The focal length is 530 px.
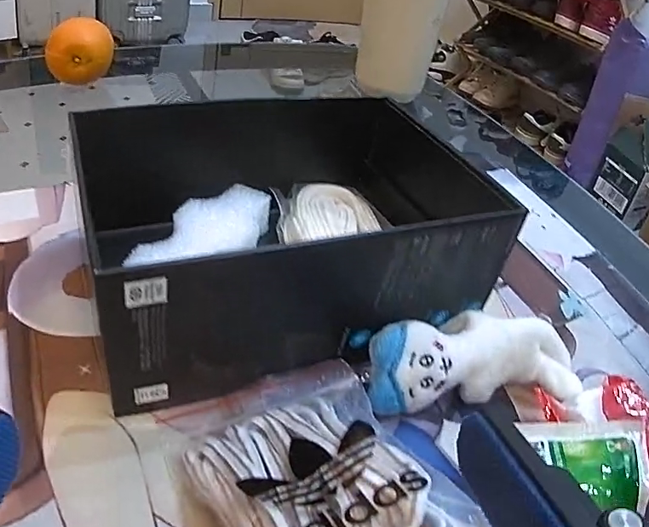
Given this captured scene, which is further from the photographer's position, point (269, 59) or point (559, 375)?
point (269, 59)

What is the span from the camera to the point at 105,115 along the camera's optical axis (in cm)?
21.9

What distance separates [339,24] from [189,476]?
269.2 centimetres

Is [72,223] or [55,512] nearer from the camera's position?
[55,512]

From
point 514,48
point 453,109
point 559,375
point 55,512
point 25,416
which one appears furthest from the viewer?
point 514,48

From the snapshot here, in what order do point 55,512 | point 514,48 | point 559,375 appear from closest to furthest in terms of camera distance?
point 55,512, point 559,375, point 514,48

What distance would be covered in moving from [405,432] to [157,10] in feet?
6.170

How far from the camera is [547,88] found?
1.518 m

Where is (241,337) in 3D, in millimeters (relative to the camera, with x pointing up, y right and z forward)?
(-26, -29, 182)

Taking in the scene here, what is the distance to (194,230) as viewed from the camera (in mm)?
239

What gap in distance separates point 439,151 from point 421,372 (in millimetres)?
115

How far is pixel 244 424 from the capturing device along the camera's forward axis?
0.567 feet

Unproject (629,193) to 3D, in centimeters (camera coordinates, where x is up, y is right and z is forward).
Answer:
(18.8, 86.4, 127.9)

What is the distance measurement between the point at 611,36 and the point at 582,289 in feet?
4.390

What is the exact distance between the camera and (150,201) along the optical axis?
0.845ft

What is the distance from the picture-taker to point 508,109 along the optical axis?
1.818 meters

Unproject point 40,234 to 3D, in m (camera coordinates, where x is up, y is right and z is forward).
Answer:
(0.016, -0.152, 0.252)

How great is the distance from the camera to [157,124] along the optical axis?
0.767 feet

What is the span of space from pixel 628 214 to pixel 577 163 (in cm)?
22.6

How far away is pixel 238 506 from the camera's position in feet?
0.467

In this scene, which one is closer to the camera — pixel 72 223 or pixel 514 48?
pixel 72 223

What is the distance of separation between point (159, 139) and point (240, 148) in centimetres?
4.4

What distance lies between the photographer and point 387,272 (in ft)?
0.634
